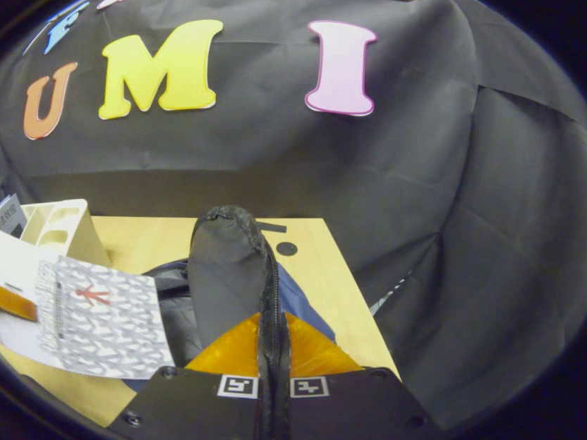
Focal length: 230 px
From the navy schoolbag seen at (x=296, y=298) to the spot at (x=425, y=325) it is 721 mm.
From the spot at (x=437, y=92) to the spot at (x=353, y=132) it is 345 mm.
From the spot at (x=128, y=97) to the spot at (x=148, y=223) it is 456 mm.
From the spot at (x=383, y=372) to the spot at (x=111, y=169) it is 786 mm.
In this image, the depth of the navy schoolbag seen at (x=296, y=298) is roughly 412 mm.
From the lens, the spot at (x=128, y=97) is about 428 mm away.
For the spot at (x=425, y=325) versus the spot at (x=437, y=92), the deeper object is the spot at (x=425, y=325).
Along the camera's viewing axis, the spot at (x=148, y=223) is 648 mm out.
